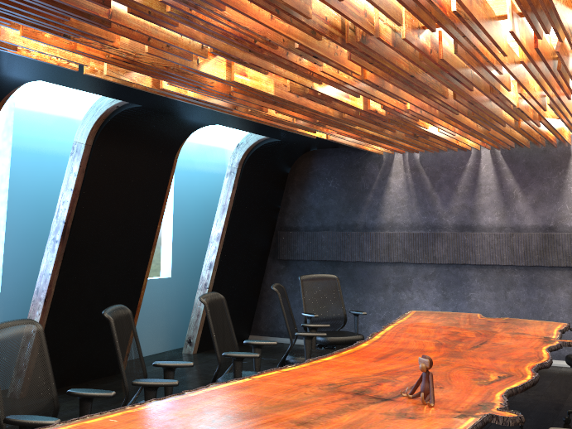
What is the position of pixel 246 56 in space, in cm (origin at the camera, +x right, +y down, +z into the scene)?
(-28, -110, 499)

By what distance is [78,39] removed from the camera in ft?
14.6

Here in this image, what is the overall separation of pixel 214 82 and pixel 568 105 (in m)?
3.47

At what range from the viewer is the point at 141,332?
10.7m

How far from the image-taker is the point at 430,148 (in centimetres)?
1063

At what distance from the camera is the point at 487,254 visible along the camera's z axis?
10.8 m

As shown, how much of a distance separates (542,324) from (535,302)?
2.68 metres

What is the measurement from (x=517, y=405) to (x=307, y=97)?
4.00m

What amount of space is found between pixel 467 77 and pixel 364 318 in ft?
21.4

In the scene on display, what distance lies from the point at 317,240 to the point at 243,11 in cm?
826

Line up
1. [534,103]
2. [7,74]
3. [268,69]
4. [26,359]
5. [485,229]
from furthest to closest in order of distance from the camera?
[485,229]
[534,103]
[7,74]
[268,69]
[26,359]

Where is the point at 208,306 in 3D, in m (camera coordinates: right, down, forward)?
(-0.64, 0.74, 6.20)

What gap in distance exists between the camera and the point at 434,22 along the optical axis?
13.8ft

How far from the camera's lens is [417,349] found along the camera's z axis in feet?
20.3

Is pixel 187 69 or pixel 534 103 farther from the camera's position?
pixel 534 103

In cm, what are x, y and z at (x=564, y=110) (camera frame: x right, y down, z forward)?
(286, -106, 747)

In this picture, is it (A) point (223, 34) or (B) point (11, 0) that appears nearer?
(B) point (11, 0)

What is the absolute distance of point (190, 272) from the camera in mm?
11776

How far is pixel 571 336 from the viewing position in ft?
33.8

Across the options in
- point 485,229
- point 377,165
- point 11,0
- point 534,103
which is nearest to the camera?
point 11,0

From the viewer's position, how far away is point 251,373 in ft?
21.1

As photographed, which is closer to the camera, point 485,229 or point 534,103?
point 534,103

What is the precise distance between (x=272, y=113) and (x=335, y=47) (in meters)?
2.53
